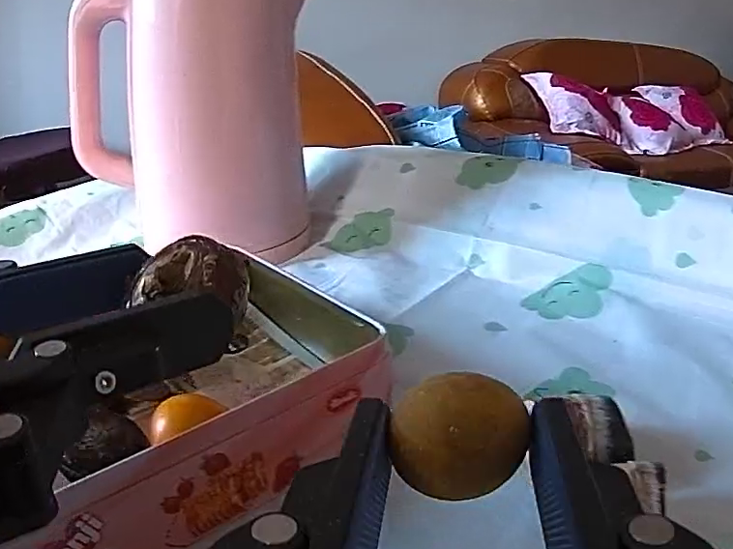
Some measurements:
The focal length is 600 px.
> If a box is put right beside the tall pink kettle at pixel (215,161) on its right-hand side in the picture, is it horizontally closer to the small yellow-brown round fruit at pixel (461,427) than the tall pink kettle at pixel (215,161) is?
Yes
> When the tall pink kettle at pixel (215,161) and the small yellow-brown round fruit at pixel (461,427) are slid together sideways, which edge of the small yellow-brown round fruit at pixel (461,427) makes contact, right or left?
Left
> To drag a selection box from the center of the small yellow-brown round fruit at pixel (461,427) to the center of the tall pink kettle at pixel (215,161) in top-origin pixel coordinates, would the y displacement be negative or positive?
Negative
